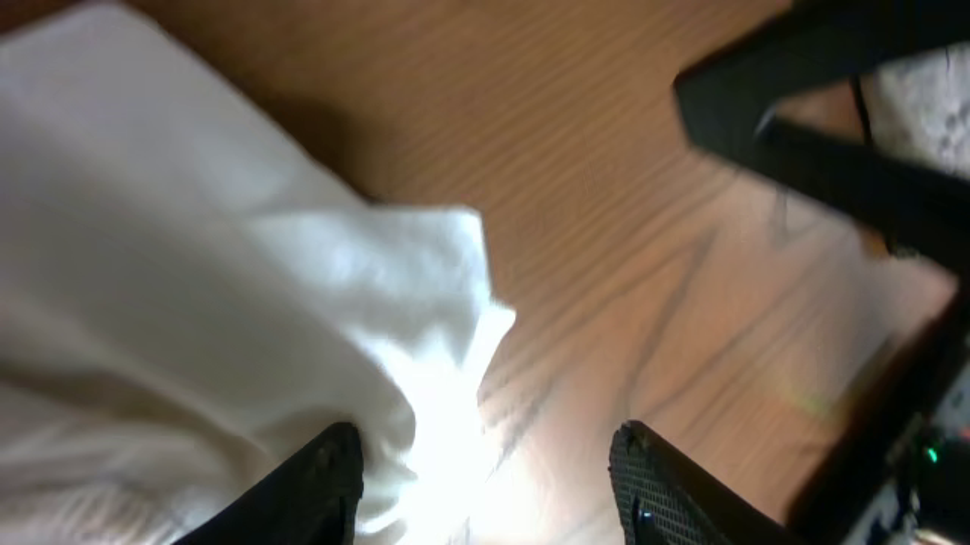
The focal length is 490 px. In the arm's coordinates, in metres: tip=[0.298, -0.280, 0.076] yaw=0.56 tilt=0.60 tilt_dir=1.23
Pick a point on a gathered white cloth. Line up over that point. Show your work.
Gathered white cloth: at (240, 309)
Spot straight below the gripper: (380, 359)
Gap right in the picture ~ -0.039 m
Gap up in the picture ~ 0.017 m
Picture right, in the arm's axes = (cos(yaw), sin(yaw)) = (cos(0.56), sin(0.56)) = (0.847, 0.531)
Picture up, in the arm's axes = (-sin(yaw), cos(yaw)) = (-0.531, 0.847)
Move = gap right * picture right + gap up * picture up = -0.039 * (0.847, 0.531) + 0.017 * (-0.531, 0.847) = (-0.042, -0.006) m
Goal = tip + move = (0.298, -0.280) + (-0.042, -0.006) = (0.256, -0.286) m
Distance to move = sqrt((-0.042)**2 + (-0.006)**2) = 0.042 m
Lined up before the move (within 0.02 m)? 0.042 >= 0.02, so no
